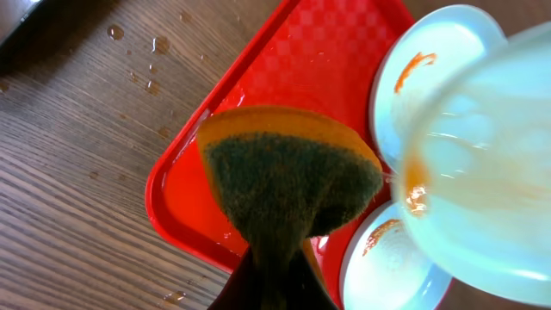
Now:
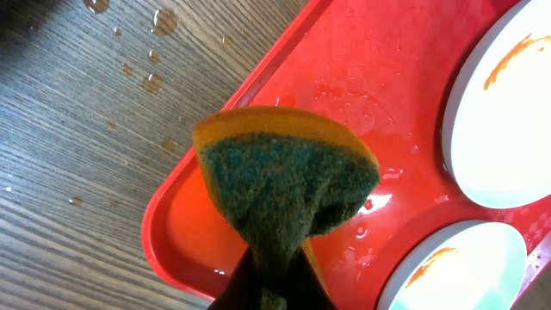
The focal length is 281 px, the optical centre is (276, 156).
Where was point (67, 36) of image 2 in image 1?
[95, 55]
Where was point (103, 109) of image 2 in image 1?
[117, 105]
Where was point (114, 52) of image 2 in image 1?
[126, 66]
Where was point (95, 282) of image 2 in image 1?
[105, 244]
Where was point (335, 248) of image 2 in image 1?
hidden
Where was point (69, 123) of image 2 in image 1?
[92, 115]
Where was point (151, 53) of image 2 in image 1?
[151, 66]
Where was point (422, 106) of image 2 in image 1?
[352, 104]
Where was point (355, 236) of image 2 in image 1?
hidden
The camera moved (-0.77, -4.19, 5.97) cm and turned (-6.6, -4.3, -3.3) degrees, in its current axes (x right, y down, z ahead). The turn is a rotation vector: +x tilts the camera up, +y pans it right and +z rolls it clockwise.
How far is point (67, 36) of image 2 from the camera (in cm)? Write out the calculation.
Match in image 1: (95, 55)
Lens distortion: small
With the camera's turn undone = (95, 55) rotated by (6.6, 4.3, 3.3) degrees = (122, 12)
Shift in x = 122 - 67 = 55 px
Pixels from centre = 122 - 276 = -154 px
Depth = (focal length · move right - pixels from centre · move ahead) / shift = (281 · (-0.77) - (-154) · 5.97) / 55 = (-216.37 - (-919.38)) / 55 = 703.01 / 55 = 12.8 cm
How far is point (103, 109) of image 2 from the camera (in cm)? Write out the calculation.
Match in image 1: (117, 105)
Lens distortion: small
With the camera's turn undone = (117, 105) rotated by (6.6, 4.3, 3.3) degrees = (144, 65)
Shift in y = 65 - 109 = -44 px
Pixels from centre = 65 - 156 = -91 px
Depth = (focal length · move down - pixels from centre · move ahead) / shift = (281 · (-4.19) - (-91) · 5.97) / (-44) = (-1177.39 - (-543.27)) / (-44) = -634.12 / (-44) = 14.4 cm
